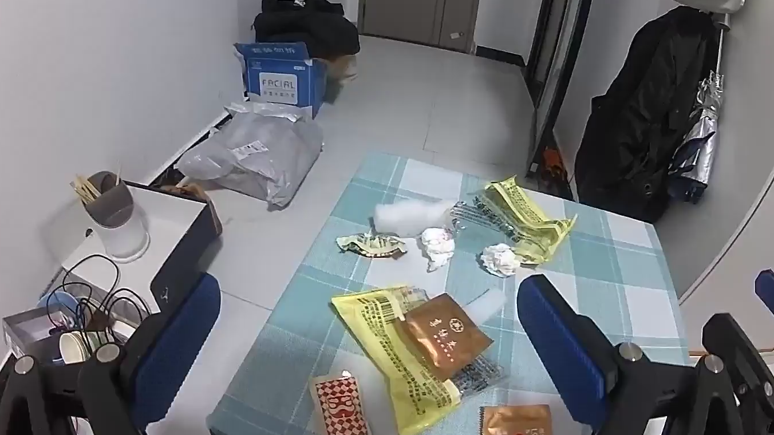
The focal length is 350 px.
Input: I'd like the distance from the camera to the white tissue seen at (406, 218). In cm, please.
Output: The range from the camera to the white tissue seen at (406, 218) is 34.9 centimeters.
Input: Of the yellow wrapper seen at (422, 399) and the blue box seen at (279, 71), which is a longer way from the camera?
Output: Of the pair the yellow wrapper seen at (422, 399) and the blue box seen at (279, 71), the one farther out is the blue box.
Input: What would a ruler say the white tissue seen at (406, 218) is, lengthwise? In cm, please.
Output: A ruler laid along the white tissue seen at (406, 218) would read about 7.8 centimeters.
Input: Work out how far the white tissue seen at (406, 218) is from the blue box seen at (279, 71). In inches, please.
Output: The white tissue seen at (406, 218) and the blue box seen at (279, 71) sit about 43.0 inches from each other.
